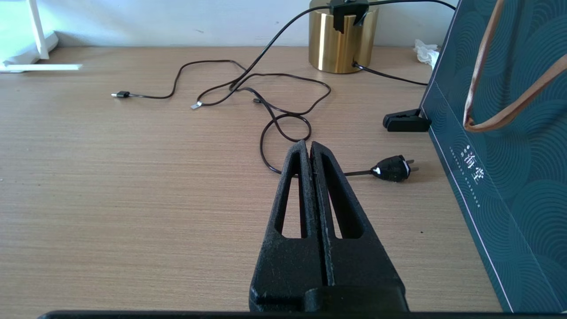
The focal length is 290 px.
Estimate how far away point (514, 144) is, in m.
0.243
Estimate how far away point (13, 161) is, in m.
0.393
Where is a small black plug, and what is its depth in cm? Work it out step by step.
Pixel: (392, 169)
Edge pixels: (391, 157), (397, 181)
Size in pixels = √((397 − 391)² + (181 − 157)²) = 25 px
Actual size ≈ 3.0 cm
Distance from the camera = focal length × actual size ÷ size in pixels = 290 × 3.0 ÷ 25 = 34.8 cm
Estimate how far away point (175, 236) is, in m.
0.306
